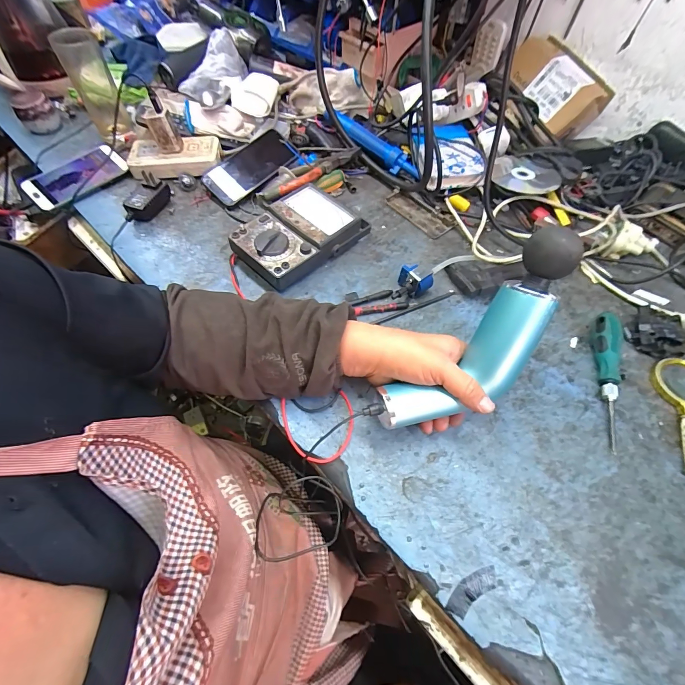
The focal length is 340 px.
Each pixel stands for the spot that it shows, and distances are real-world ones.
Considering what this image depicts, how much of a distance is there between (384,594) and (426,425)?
882mm

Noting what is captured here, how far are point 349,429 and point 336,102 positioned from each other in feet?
2.19

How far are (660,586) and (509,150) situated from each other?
0.67m

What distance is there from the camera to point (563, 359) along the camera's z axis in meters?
0.45

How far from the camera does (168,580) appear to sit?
228mm

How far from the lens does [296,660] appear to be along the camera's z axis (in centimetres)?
38.1

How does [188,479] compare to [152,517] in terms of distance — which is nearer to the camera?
[152,517]

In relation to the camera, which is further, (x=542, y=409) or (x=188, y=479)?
(x=542, y=409)

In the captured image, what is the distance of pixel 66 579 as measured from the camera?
0.19m

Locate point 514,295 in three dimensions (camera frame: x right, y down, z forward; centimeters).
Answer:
(16.7, -4.6, 33.6)

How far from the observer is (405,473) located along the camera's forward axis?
37.1cm

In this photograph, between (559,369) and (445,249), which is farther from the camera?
(445,249)

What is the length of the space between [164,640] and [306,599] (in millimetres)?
253

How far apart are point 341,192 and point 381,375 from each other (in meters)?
0.39

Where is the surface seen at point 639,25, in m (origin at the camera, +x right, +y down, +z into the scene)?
(0.481, -0.513, 0.559)

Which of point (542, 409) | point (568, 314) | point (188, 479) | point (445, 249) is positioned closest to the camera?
point (188, 479)

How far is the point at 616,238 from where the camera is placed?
525mm

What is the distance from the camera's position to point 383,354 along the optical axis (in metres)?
0.35

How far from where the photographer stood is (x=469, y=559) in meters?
0.33

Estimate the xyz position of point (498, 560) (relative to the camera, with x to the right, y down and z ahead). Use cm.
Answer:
(15.0, 21.0, 33.2)

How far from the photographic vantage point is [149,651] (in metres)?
0.17

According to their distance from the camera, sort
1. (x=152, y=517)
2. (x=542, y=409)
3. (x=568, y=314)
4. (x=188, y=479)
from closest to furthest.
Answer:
(x=152, y=517), (x=188, y=479), (x=542, y=409), (x=568, y=314)

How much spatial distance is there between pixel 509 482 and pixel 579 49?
30.84 inches
